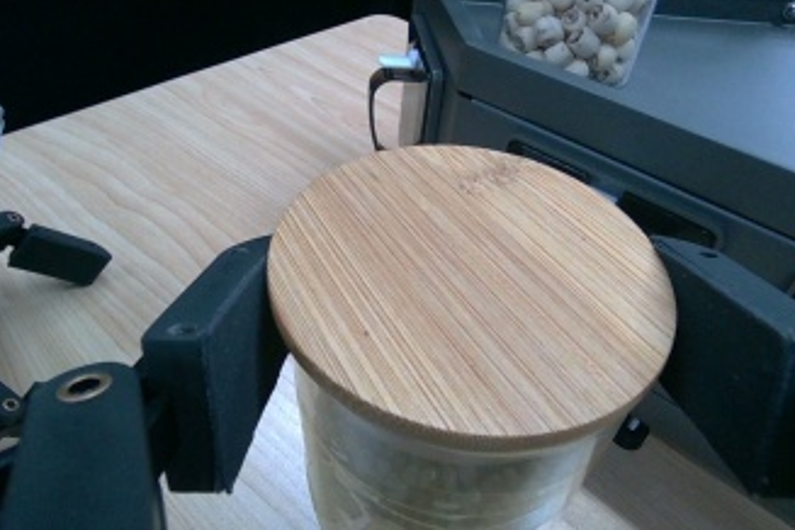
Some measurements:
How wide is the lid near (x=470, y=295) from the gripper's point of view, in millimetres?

62mm.

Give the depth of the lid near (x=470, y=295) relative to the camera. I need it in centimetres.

7.9cm.

